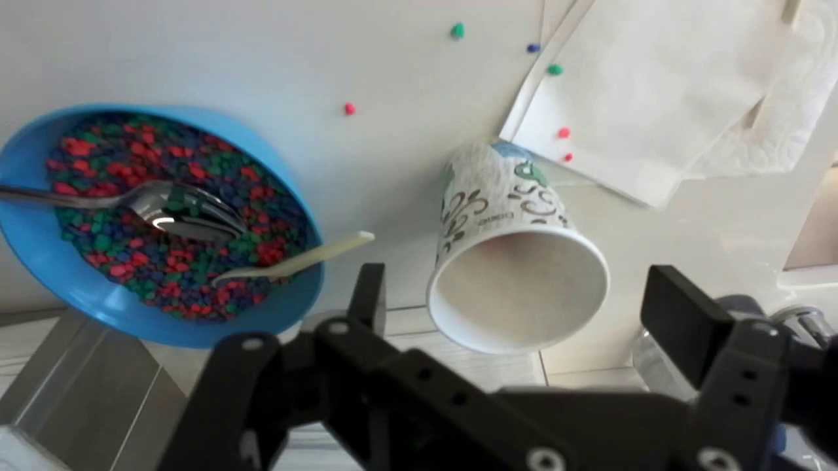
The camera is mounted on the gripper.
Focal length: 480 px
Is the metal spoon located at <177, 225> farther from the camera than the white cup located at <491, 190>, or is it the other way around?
The metal spoon.
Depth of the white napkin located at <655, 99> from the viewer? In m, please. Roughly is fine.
~0.29 metres.
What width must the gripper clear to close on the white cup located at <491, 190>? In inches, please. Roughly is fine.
~3 inches.
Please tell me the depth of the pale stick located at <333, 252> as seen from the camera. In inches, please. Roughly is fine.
~10 inches.
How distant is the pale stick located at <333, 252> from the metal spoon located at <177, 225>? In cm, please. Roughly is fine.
~11 centimetres.
